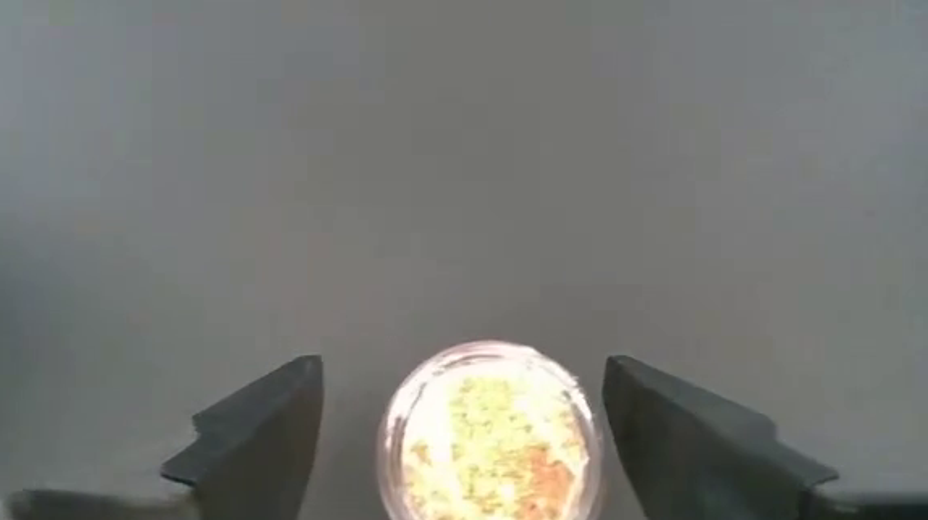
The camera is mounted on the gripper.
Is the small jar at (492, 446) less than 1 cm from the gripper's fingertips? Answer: No.
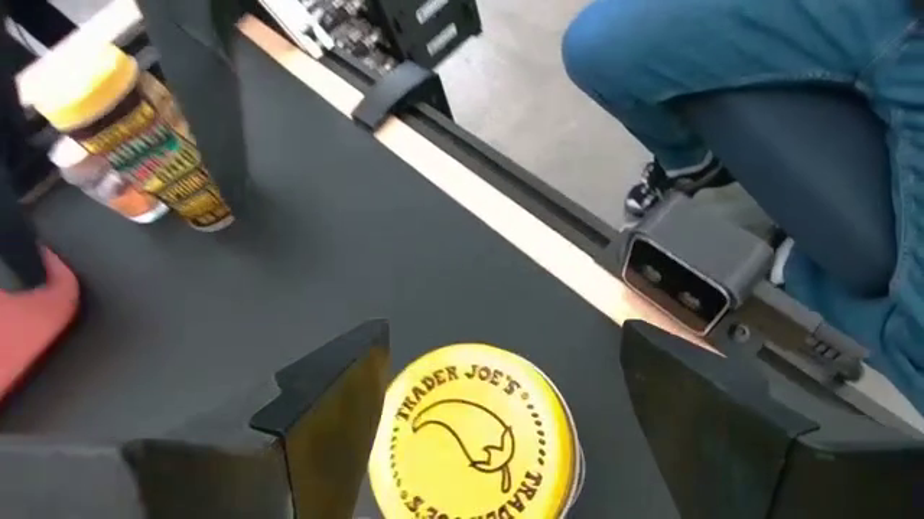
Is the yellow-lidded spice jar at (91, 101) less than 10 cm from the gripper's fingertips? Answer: No.
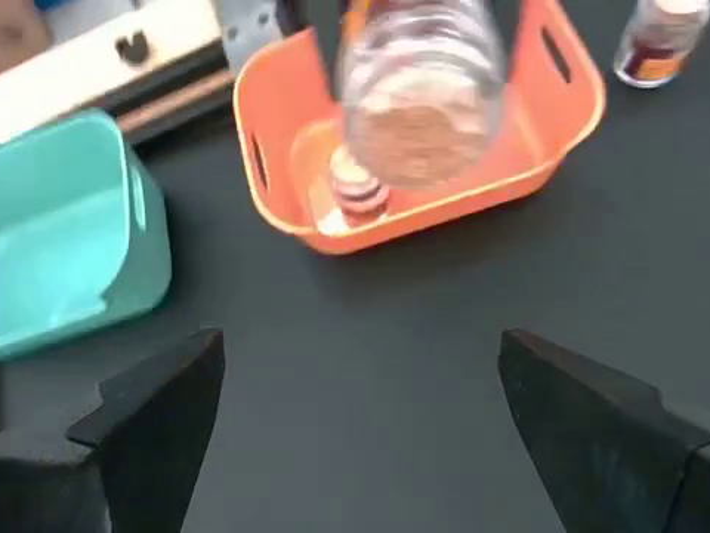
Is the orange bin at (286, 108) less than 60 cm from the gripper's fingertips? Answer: Yes.
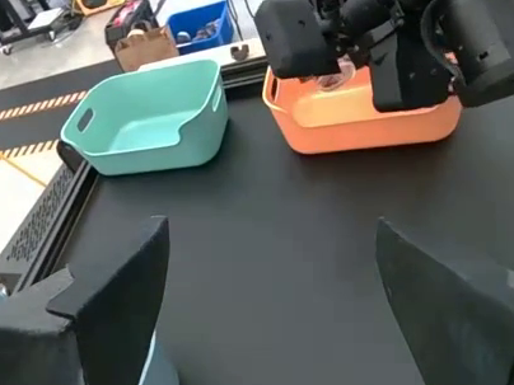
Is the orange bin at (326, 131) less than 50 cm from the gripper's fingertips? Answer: Yes.
